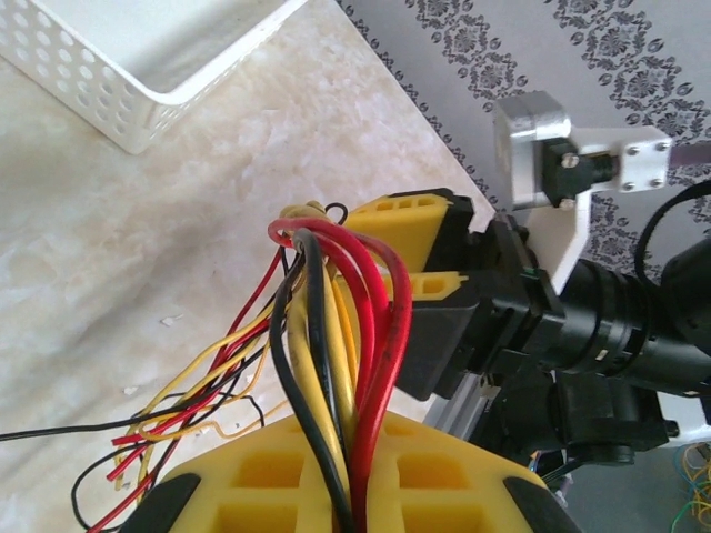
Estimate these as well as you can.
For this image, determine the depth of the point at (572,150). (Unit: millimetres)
Its depth is about 164 millimetres.
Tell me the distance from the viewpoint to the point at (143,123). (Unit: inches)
That's 11.6 inches.
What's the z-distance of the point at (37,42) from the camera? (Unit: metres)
0.272 metres from the camera.
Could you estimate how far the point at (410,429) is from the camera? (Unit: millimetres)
It's about 80 millimetres away.
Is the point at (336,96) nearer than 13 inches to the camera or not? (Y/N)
N
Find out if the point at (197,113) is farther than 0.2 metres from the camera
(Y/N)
Y
